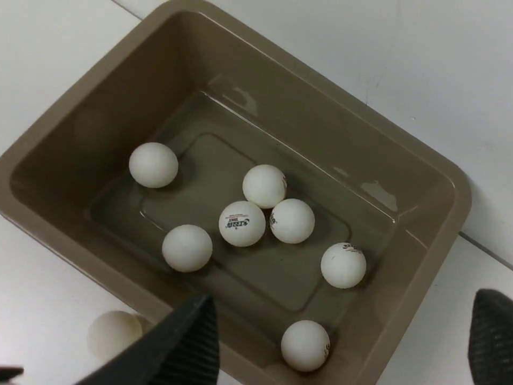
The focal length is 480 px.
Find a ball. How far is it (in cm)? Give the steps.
Position in the image: (290, 221)
Opposite edges: (269, 221), (314, 221)
Span in pixels = 314 - 269 = 45 px
Actual span: about 3.6 cm
Distance from the camera = focal length * actual span / span in pixels = 480 * 3.6 / 45 = 38.4 cm
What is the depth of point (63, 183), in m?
0.36
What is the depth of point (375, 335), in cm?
32.7
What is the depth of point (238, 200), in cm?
43.2
